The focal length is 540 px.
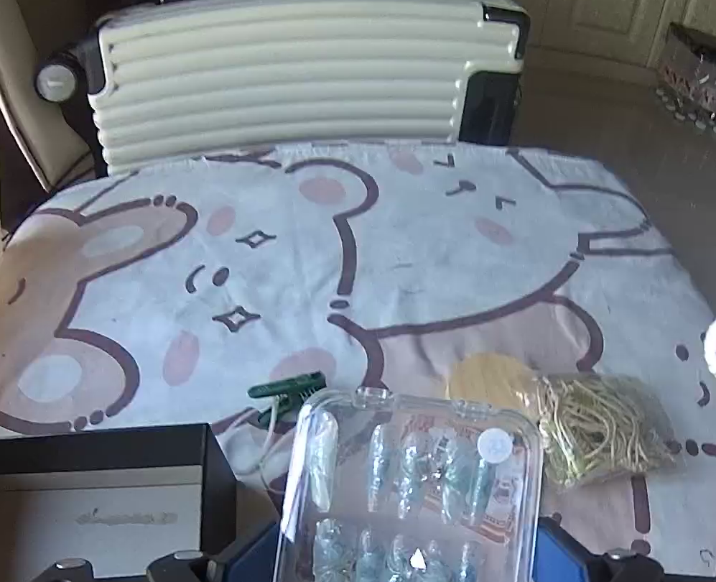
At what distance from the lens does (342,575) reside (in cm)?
12.1

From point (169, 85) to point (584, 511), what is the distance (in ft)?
1.763

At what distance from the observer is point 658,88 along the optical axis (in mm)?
1265

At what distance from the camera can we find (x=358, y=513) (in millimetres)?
129

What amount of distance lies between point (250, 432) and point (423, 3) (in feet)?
1.437

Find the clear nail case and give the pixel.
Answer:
(408, 520)

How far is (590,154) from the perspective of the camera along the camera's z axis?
3.288 ft

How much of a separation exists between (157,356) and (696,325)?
0.452 m

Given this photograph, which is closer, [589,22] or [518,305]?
[518,305]

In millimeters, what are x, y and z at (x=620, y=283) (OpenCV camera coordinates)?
(232, -15, 448)

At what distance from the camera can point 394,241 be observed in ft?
1.564

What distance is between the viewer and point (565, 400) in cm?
32.4

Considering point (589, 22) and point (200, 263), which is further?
point (589, 22)

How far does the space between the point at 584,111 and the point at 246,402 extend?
1121 millimetres

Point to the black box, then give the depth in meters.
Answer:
(70, 513), 0.292 meters

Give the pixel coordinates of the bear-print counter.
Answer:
(422,254)

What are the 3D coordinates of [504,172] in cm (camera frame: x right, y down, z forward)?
(15.4, -13.3, 56.6)

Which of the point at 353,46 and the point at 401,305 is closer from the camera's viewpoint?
the point at 401,305

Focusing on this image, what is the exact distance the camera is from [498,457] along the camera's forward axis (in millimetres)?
134

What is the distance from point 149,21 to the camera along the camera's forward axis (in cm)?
46.9
